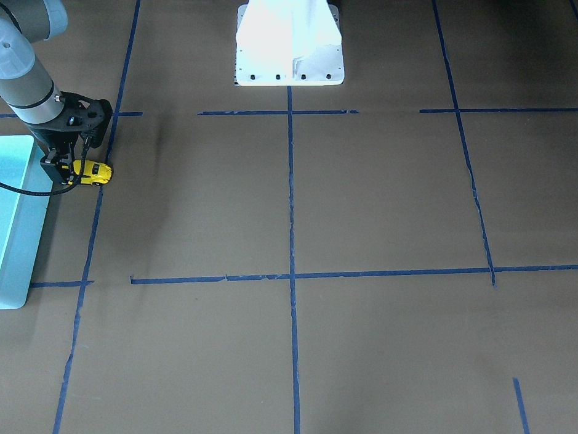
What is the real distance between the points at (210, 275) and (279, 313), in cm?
15.4
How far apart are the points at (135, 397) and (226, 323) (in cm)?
19.2
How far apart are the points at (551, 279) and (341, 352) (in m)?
0.447
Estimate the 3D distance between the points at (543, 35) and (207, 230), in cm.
100.8
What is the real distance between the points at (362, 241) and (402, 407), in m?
0.317
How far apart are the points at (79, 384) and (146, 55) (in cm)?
76.4
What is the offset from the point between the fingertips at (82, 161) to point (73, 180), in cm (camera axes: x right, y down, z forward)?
0.5, 4.2, -4.1
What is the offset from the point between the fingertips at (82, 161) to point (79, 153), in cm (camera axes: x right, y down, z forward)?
-4.4, -2.9, 6.6
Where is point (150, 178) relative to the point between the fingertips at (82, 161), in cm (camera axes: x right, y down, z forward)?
11.8, 2.8, 4.7
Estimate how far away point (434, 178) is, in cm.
94.0
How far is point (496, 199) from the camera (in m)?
0.925
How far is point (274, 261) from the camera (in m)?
0.844
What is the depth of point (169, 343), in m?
0.776
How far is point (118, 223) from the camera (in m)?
0.861
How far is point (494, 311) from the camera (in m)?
0.819
